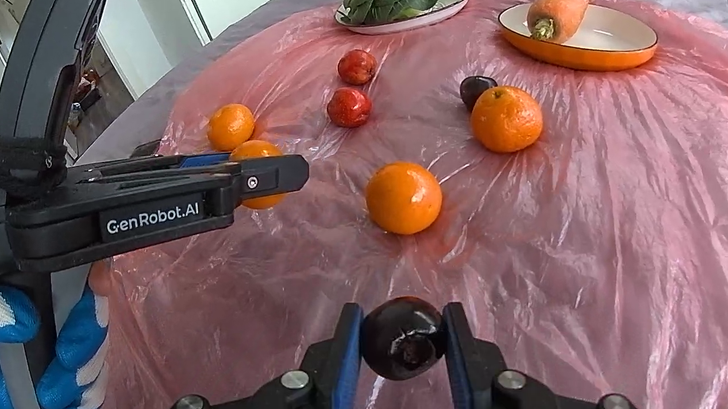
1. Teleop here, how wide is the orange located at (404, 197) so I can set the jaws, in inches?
1.6
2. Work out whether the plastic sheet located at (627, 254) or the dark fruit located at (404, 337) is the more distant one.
plastic sheet
